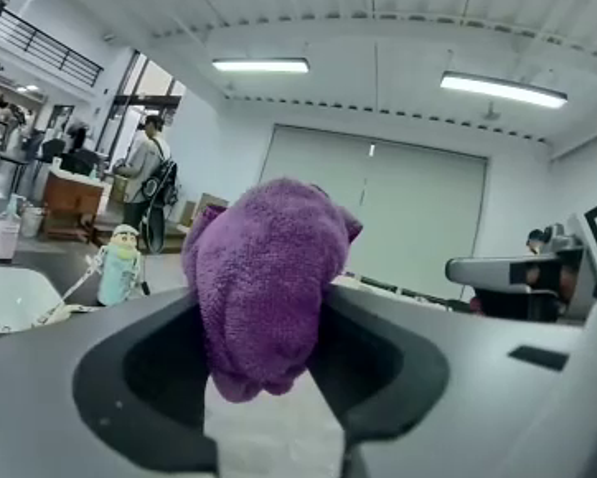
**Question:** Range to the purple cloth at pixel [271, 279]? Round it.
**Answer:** 0.1 metres

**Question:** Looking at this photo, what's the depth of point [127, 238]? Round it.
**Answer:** 0.6 metres

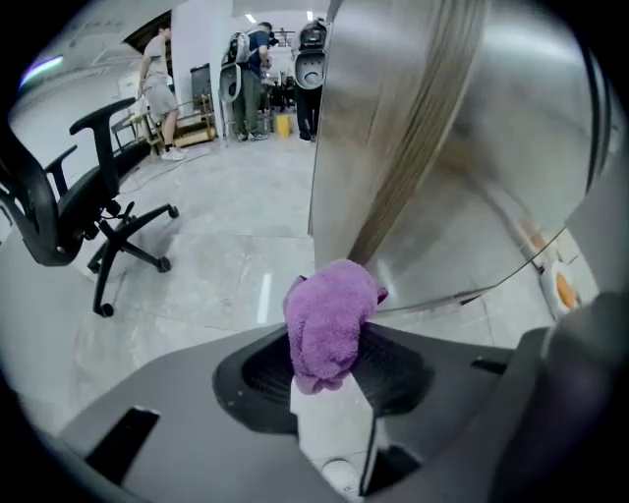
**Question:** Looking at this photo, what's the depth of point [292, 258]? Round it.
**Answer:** 0.6 metres

